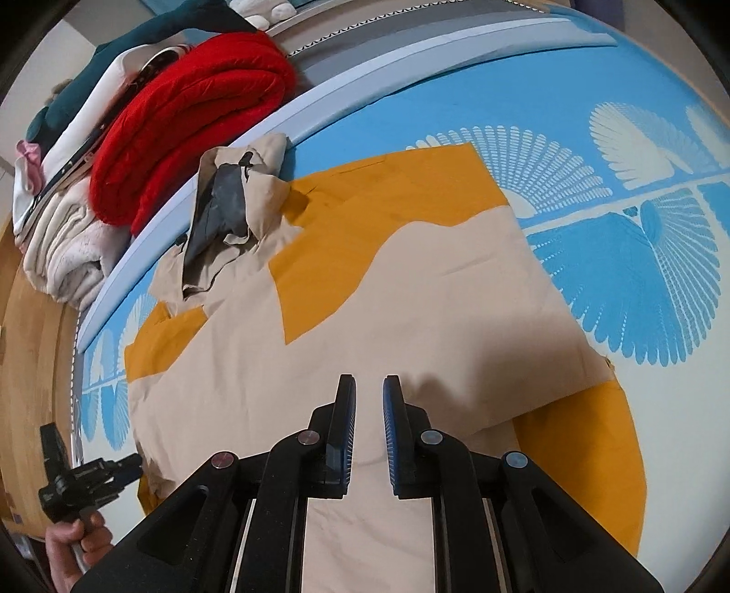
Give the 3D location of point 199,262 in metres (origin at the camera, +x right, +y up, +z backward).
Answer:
(-0.216, 0.059, -0.315)

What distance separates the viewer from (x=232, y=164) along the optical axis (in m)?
0.314

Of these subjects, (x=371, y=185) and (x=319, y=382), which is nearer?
(x=319, y=382)

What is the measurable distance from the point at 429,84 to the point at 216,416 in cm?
51.2

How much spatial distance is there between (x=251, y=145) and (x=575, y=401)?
48.5 cm

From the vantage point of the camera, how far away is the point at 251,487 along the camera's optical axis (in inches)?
2.56

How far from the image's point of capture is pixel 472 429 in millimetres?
158

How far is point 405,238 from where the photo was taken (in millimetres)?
230

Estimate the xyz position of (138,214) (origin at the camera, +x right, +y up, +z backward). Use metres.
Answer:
(-0.549, 0.226, -0.485)

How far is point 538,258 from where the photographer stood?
19.0 centimetres

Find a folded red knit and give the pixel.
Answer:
[192, 119]

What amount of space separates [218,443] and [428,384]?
209 millimetres

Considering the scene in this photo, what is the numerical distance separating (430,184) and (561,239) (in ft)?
0.428

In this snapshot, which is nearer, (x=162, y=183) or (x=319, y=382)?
(x=319, y=382)

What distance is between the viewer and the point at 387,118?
31.5 cm

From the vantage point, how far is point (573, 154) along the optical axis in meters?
0.200

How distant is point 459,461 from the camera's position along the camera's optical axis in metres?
0.066

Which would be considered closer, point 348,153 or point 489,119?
point 489,119
